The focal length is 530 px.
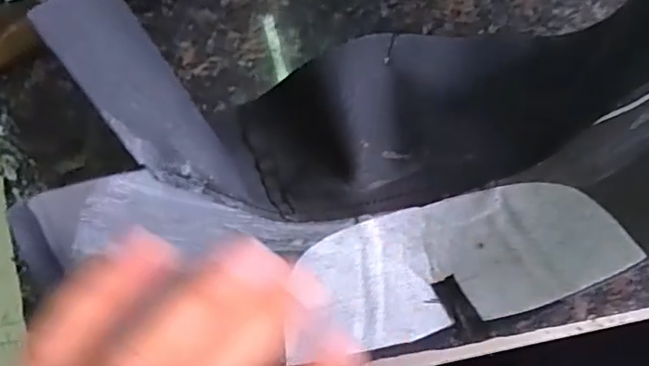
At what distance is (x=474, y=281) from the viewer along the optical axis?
239 mm

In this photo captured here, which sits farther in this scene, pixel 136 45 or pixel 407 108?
pixel 407 108

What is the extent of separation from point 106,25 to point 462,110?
0.15 meters

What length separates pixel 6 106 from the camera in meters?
0.28

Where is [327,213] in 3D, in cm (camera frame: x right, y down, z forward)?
(0.2, 1.4, 24.2)

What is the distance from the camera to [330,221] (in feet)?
0.80

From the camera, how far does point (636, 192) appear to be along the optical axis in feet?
0.70

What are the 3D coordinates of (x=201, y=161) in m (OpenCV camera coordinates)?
(-0.048, -0.008, 0.215)

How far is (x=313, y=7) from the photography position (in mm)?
272

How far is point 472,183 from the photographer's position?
0.24 m

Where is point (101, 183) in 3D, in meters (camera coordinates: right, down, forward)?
(-0.078, 0.001, 0.196)

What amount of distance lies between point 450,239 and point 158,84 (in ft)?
0.47

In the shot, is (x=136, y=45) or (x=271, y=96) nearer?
(x=136, y=45)

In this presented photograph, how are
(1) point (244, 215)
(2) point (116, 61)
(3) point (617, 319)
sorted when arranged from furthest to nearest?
1. (3) point (617, 319)
2. (1) point (244, 215)
3. (2) point (116, 61)

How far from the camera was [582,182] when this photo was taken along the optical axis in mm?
226

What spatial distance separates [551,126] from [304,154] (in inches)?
4.44

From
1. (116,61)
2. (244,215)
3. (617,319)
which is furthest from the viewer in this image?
(617,319)

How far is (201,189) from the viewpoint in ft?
0.71

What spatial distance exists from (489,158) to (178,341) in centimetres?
16.0

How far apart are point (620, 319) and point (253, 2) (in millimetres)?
248

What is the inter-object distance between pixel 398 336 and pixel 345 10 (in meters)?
0.16

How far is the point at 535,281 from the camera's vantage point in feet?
0.74

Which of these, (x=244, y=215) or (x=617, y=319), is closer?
(x=244, y=215)
